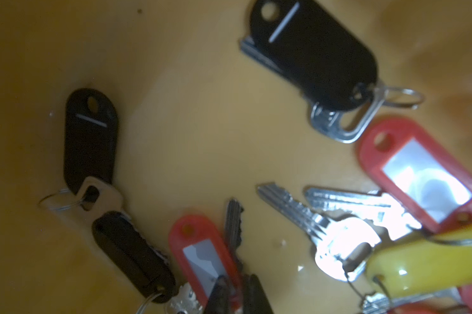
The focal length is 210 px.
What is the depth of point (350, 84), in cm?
7.4
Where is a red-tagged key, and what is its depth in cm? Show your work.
Pixel: (405, 160)
Edge pixels: (369, 127), (460, 213)
Span in the image = sqrt((460 - 369)^2 + (213 - 127)^2) = 125 px
Actual span ≈ 4.3 cm
Depth = focal length * actual span / span in the image = 210 * 4.3 / 125 = 7.2 cm
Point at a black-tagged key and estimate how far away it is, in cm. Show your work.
Pixel: (320, 56)
Edge pixels: (256, 0), (368, 100)
Span in the image = sqrt((368 - 256)^2 + (100 - 0)^2) = 150 px
Actual span ≈ 5.1 cm
Depth = focal length * actual span / span in the image = 210 * 5.1 / 150 = 7.1 cm
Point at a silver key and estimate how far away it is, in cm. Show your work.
Pixel: (345, 236)
Edge pixels: (260, 197), (365, 259)
Span in the image = sqrt((365 - 260)^2 + (259 - 197)^2) = 122 px
Actual span ≈ 5.0 cm
Depth = focal length * actual span / span in the image = 210 * 5.0 / 122 = 8.6 cm
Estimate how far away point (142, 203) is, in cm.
10.0
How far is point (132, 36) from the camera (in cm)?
8.4
